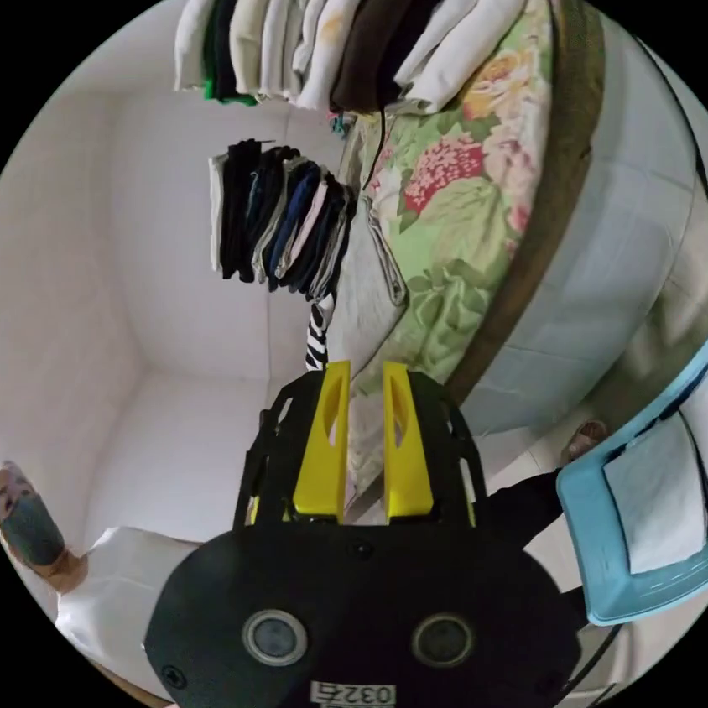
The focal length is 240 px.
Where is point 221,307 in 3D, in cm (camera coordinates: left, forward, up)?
(106.2, 172.9, 37.7)

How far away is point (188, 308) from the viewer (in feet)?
5.549

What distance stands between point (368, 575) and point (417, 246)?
208mm

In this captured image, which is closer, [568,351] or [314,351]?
[568,351]

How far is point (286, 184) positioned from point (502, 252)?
1.618 ft

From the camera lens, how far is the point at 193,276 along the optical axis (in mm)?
1524

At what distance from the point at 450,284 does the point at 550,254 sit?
0.085 m

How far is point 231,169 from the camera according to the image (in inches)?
15.26

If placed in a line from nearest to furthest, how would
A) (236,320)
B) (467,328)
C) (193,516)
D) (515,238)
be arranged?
1. (515,238)
2. (467,328)
3. (193,516)
4. (236,320)

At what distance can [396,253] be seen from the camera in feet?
0.692

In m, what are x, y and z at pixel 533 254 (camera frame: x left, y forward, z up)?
(-0.124, 0.129, 0.071)

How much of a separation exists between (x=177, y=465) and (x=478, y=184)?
7.421 feet

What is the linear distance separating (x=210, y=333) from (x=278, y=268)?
1691 millimetres

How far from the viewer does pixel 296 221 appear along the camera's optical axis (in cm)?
48.5

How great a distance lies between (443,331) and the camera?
0.176 metres

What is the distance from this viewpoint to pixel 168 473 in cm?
140.3

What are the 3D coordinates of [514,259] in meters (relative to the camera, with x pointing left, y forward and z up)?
(-0.106, 0.129, 0.064)

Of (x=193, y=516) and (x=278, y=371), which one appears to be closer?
(x=193, y=516)

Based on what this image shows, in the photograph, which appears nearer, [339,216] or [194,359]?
[339,216]

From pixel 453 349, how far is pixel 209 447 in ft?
6.943

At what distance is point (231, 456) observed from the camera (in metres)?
1.656

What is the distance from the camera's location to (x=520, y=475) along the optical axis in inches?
22.97

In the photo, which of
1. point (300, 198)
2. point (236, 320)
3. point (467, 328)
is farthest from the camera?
point (236, 320)
